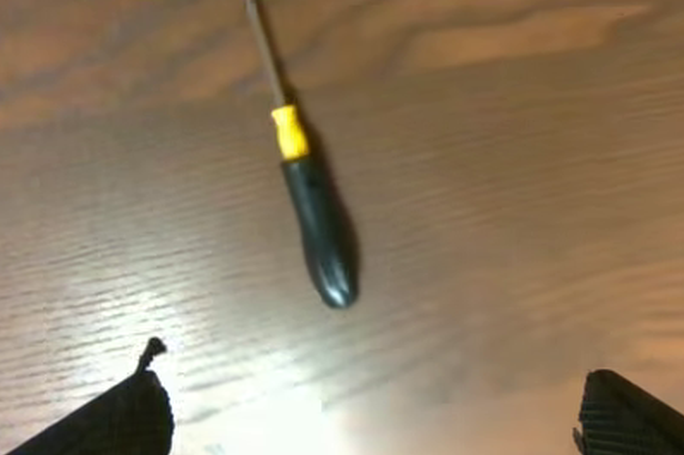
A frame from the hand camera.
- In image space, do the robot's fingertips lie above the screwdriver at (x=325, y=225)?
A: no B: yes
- A
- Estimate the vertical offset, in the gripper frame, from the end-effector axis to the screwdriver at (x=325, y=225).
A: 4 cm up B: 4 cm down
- B
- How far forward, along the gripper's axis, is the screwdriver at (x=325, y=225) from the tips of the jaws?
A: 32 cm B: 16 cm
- B
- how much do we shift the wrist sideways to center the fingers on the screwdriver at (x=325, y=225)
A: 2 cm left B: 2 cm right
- A
